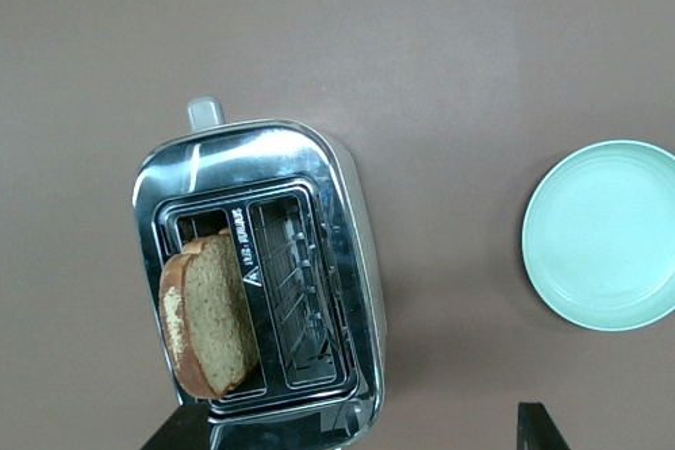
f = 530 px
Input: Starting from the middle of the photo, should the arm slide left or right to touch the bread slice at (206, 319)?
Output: left
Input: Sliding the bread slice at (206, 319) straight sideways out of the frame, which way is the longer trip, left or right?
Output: right
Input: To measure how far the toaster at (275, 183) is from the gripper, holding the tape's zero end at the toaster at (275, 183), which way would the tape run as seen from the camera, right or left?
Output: right
